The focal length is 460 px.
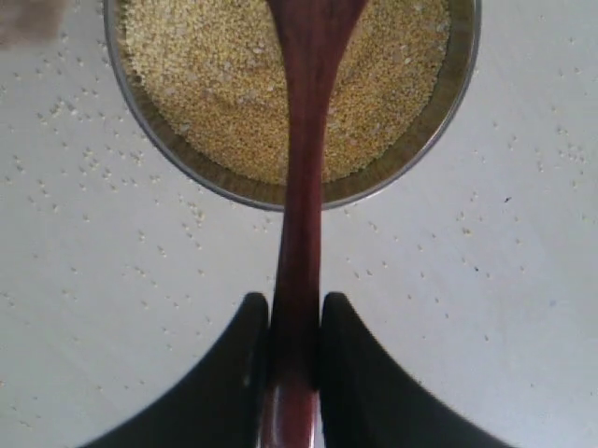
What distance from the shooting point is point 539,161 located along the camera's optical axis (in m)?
0.26

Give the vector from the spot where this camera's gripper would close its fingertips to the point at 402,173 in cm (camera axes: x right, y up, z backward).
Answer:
(4.4, 4.5, -7.0)

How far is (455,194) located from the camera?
0.850ft

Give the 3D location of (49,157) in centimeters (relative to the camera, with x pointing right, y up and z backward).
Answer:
(-12.6, 2.4, -23.7)

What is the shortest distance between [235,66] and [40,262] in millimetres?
155

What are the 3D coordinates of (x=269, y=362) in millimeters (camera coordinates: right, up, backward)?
(-6, -35, -101)

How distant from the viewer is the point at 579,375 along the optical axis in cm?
29.8

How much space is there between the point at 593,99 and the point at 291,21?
8.56 inches

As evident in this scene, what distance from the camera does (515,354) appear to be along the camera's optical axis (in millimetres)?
290

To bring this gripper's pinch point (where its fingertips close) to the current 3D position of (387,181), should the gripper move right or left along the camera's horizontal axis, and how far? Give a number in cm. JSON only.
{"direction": "right", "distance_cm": 3.8}

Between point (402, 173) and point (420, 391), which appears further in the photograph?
point (402, 173)

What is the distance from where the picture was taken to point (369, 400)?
7.2 centimetres

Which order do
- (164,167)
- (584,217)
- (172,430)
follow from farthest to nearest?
1. (584,217)
2. (164,167)
3. (172,430)

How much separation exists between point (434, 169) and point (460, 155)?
0.01 m

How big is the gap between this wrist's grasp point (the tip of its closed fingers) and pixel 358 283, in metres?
0.15

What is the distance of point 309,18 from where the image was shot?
0.345 feet

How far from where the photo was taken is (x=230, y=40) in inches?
7.50

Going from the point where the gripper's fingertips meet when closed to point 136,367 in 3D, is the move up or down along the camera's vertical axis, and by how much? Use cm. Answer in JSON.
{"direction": "down", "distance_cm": 6.4}

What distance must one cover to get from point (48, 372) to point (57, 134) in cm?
13.9

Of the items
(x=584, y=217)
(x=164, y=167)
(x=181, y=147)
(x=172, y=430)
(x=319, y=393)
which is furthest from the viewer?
(x=584, y=217)

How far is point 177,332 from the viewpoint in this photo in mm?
267

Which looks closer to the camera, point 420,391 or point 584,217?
point 420,391

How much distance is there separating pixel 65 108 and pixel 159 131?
83mm

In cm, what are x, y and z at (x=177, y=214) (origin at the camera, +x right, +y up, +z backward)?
(-6.4, -0.6, -24.9)

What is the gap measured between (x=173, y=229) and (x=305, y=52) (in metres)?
0.17

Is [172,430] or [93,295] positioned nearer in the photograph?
[172,430]

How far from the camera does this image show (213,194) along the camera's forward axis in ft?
0.81
